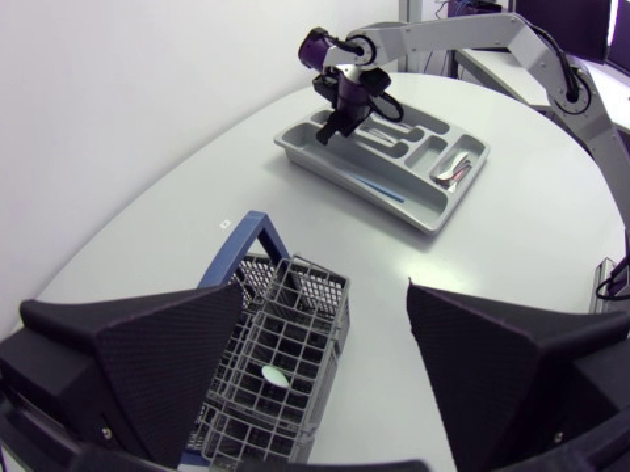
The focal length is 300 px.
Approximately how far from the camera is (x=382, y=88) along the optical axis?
0.362 meters

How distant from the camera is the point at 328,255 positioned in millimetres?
455

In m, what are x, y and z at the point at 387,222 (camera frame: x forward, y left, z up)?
(0.478, -0.119, 0.022)

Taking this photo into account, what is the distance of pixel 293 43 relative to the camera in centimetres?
73.4

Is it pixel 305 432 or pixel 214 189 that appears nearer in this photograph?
pixel 305 432

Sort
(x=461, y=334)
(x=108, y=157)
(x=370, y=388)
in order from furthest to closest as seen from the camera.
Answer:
(x=108, y=157)
(x=370, y=388)
(x=461, y=334)

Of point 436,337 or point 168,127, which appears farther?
point 168,127

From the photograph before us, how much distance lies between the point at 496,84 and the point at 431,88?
0.381 m

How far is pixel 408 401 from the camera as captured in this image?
1.013 feet

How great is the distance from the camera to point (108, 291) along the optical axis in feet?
1.499

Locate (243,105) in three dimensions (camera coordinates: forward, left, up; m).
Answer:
(0.734, 0.198, 0.349)

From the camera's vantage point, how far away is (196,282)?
17.84 inches

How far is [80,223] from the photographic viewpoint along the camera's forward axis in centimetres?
52.2

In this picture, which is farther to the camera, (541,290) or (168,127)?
(168,127)

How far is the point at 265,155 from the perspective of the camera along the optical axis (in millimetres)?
628

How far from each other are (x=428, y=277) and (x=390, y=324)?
92mm

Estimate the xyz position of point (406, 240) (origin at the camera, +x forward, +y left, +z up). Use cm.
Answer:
(45.1, -14.2, -0.8)

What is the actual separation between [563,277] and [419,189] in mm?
301

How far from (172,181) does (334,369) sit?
1.758 feet

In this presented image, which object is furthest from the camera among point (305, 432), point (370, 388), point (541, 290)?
point (541, 290)

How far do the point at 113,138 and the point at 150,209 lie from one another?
178 mm

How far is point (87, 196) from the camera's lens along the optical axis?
511 millimetres

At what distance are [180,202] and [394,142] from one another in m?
0.468
